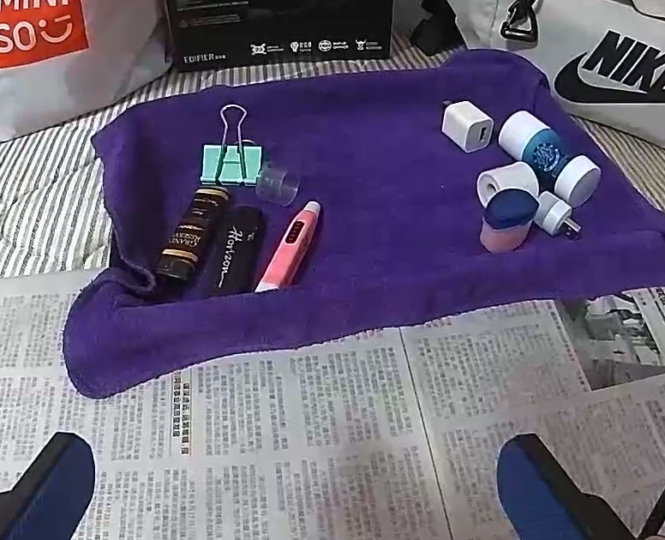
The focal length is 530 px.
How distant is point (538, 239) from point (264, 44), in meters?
roughly 0.31 m

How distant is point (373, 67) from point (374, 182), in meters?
roughly 0.19 m

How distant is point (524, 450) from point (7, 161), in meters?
roughly 0.46 m

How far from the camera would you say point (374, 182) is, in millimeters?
roughly 357 mm

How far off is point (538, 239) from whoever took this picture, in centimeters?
roughly 32 cm

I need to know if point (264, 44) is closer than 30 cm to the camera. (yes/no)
no

